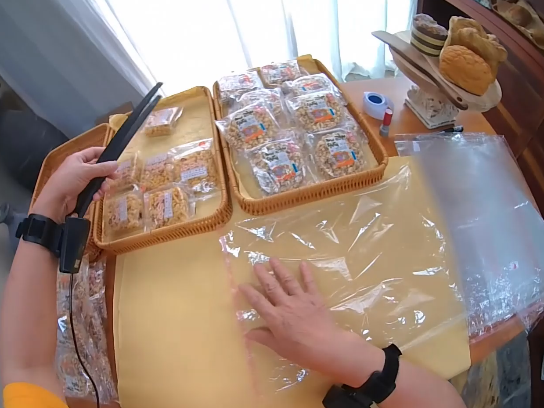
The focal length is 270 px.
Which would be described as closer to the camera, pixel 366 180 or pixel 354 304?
pixel 354 304

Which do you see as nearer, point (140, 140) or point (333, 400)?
point (333, 400)

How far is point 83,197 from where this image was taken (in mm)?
316

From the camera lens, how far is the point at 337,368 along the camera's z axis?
244 millimetres

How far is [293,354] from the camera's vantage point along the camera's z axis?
0.875ft

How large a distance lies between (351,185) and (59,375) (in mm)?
549

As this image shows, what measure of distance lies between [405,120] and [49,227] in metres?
0.618

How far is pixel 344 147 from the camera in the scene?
1.325ft

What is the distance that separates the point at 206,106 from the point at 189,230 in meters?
0.284

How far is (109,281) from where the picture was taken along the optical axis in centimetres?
38.1

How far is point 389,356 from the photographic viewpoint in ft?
0.822

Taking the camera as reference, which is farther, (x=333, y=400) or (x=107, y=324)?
(x=107, y=324)

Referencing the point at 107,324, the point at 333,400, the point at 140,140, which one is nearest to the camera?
the point at 333,400

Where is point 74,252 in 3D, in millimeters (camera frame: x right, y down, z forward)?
(-233, 53, 253)

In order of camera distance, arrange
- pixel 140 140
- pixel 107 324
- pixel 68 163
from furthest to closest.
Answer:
pixel 140 140
pixel 107 324
pixel 68 163

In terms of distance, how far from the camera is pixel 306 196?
15.52 inches

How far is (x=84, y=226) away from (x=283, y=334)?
0.897ft

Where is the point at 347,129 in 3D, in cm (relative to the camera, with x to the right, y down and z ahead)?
(12.3, -12.0, 41.2)

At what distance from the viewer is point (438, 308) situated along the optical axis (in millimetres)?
300

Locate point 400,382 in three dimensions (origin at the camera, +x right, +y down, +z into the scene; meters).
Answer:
(0.148, 0.186, 0.221)

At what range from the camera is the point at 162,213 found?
0.396m

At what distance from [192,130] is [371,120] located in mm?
355

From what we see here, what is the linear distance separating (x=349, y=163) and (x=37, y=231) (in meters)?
0.432
